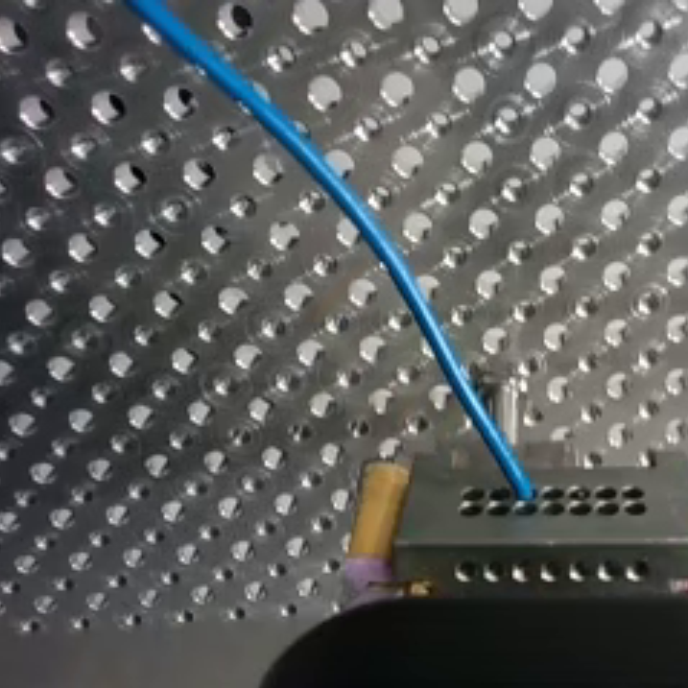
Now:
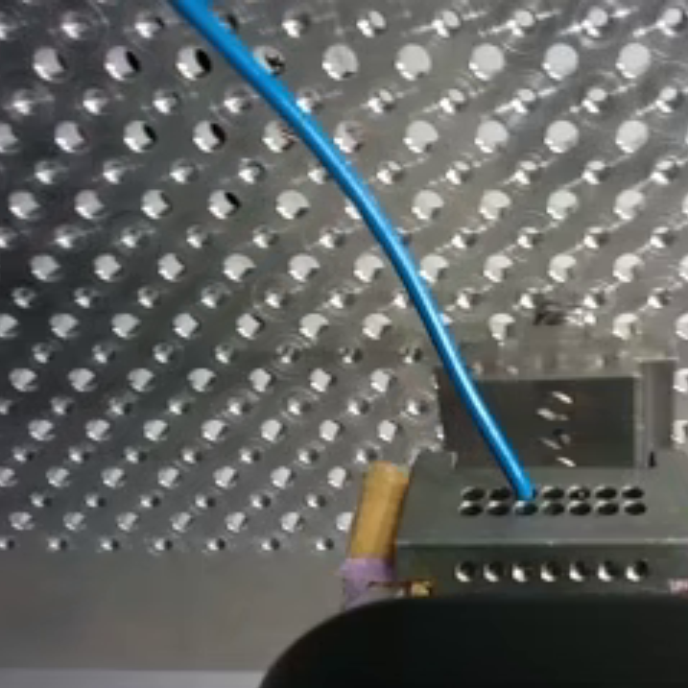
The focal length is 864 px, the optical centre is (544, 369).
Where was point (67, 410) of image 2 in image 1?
[30, 501]
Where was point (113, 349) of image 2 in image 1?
[71, 443]
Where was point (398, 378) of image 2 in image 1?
[346, 451]
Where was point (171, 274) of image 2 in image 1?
[121, 370]
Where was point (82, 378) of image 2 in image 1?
[42, 471]
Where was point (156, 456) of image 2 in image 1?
[120, 538]
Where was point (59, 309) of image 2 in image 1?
[14, 409]
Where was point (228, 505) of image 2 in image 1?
[193, 579]
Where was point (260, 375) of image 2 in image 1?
[214, 457]
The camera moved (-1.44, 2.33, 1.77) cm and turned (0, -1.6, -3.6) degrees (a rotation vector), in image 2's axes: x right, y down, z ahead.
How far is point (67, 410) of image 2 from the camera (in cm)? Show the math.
Same point in image 1: (30, 501)
Lens distortion: small
Corrected for the turn = (30, 501) rotated by (0, 1.6, 3.6) degrees = (55, 468)
Shift in y = 468 − 410 = 58 px
Pixels from centre = 468 − 369 = 99 px
Depth = (focal length × move down − pixels from centre × move ahead) ÷ shift = (864 × 2.33 − 99 × 1.77) ÷ 58 = (2013.12 − 175.23) ÷ 58 = 1837.89 ÷ 58 = 31.7 cm
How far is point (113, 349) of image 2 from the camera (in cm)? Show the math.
Same point in image 1: (71, 443)
Lens distortion: small
Corrected for the turn = (71, 443) rotated by (0, 1.6, 3.6) degrees = (98, 413)
Shift in y = 413 − 349 = 64 px
Pixels from centre = 413 − 369 = 44 px
Depth = (focal length × move down − pixels from centre × move ahead) ÷ shift = (864 × 2.33 − 44 × 1.77) ÷ 64 = (2013.12 − 77.88) ÷ 64 = 1935.24 ÷ 64 = 30.2 cm
